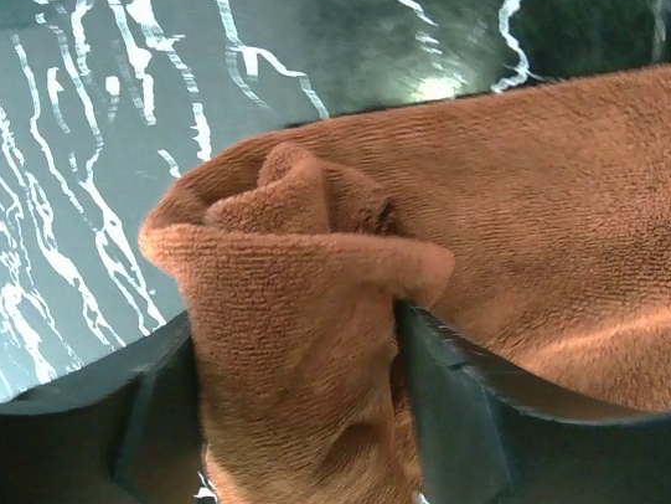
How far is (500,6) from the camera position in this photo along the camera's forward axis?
0.386 ft

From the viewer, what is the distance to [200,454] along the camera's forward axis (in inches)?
4.55

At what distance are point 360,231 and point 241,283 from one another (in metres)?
0.042

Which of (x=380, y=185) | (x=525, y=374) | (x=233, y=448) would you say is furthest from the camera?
(x=380, y=185)

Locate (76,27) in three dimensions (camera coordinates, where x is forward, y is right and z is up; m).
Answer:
(0.187, -0.103, 0.089)

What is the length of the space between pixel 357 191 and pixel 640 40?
0.073 metres

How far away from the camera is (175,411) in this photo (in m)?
0.094

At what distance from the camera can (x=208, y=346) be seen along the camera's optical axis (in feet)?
0.359

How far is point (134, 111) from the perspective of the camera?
0.190 meters

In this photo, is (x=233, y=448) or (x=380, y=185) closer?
(x=233, y=448)

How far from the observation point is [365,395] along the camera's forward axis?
12.7 centimetres

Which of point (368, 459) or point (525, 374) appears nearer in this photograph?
point (525, 374)

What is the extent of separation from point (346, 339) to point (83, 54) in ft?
0.530

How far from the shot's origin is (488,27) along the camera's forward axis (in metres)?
0.121

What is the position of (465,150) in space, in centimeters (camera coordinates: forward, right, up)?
(12.6, 3.4, 2.6)

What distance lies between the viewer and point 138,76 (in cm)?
18.1

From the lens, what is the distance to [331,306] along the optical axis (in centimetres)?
11.5

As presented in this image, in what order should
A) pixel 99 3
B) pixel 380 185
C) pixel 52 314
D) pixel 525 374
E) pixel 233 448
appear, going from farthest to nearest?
1. pixel 52 314
2. pixel 99 3
3. pixel 380 185
4. pixel 233 448
5. pixel 525 374

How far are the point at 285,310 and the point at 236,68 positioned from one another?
0.304 feet

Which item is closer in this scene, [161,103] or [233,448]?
[233,448]

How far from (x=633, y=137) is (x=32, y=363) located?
14.96 inches

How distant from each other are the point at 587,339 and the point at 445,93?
76 mm

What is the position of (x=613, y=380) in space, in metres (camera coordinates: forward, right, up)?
(0.129, 0.073, -0.034)
